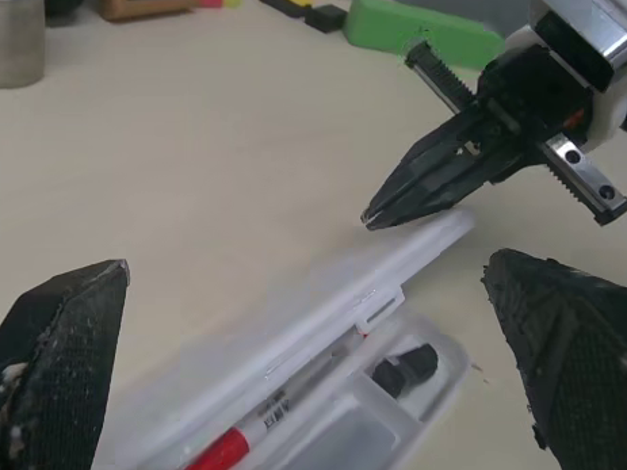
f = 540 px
Which sits in front relative to the camera, the spot at pixel 310,444 or the spot at pixel 15,328?
Answer:
The spot at pixel 15,328.
nearer the camera? the spot at pixel 459,182 or the spot at pixel 559,382
Answer:
The spot at pixel 559,382.
What's the camera depth reading for the spot at pixel 612,343?
Answer:
Approximately 2.8in.
